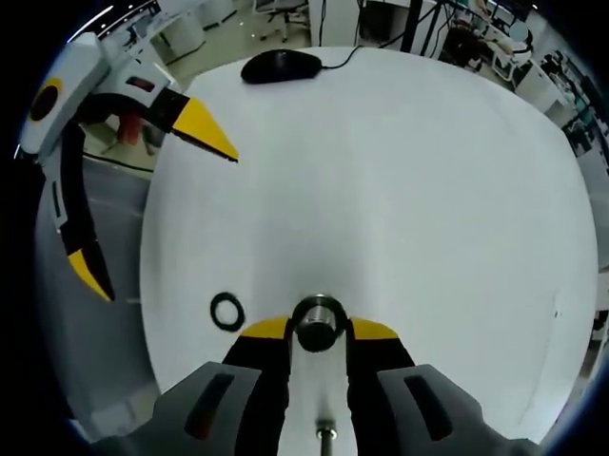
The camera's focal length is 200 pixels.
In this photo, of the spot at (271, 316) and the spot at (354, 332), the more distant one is the spot at (271, 316).
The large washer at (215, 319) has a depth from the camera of 15.4 cm.
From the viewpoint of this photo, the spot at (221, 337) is 15.1 cm away.
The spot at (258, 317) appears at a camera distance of 15.3 cm.
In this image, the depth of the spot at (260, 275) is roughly 16.1 cm.
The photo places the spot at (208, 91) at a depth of 22.7 cm.
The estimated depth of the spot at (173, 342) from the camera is 15.1 cm.
